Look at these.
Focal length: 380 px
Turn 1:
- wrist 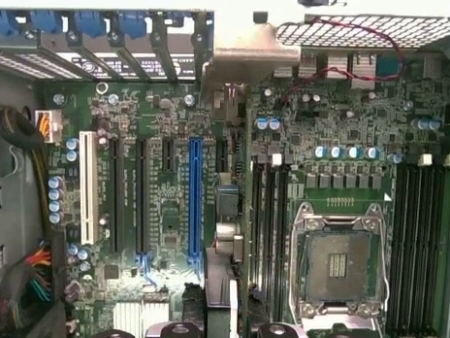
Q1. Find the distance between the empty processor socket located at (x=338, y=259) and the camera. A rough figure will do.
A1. approx. 310 millimeters

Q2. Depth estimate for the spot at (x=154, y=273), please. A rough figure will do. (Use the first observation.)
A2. approx. 301 millimeters

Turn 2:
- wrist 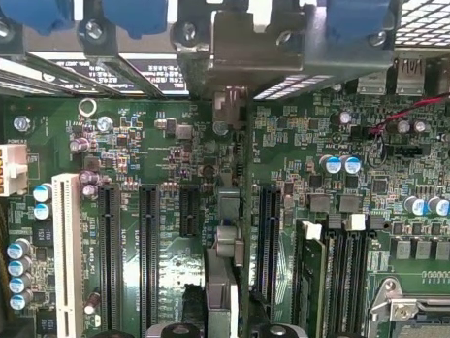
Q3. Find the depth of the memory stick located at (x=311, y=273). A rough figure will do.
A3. approx. 183 millimeters

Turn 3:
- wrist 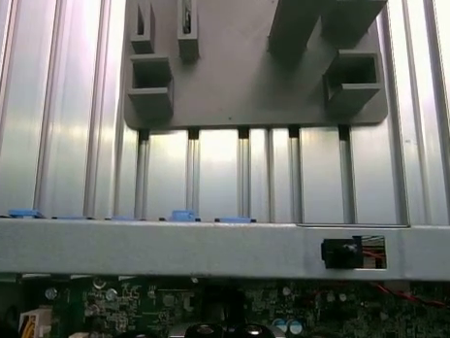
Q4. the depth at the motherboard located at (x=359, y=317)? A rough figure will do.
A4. approx. 256 millimeters

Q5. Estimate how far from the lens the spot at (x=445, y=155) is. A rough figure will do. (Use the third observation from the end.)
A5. approx. 296 millimeters

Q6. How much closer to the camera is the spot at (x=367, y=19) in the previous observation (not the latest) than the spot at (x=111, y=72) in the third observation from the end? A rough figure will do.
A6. 178 millimeters

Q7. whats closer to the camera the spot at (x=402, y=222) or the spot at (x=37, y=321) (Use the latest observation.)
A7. the spot at (x=37, y=321)

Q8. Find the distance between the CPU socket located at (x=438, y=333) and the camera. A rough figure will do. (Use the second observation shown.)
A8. approx. 209 millimeters

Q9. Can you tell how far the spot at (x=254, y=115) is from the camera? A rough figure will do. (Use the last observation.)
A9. approx. 306 millimeters

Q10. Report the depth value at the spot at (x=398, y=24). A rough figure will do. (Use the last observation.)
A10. approx. 336 millimeters

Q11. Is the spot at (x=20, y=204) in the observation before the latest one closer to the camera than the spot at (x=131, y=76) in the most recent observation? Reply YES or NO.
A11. YES

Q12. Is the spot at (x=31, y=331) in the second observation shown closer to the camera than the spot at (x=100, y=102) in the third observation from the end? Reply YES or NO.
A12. YES

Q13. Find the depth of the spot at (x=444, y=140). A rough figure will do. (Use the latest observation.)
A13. approx. 311 millimeters

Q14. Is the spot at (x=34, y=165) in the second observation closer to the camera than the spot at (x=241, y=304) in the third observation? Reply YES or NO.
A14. YES

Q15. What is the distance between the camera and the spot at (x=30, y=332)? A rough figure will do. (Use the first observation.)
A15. approx. 225 millimeters

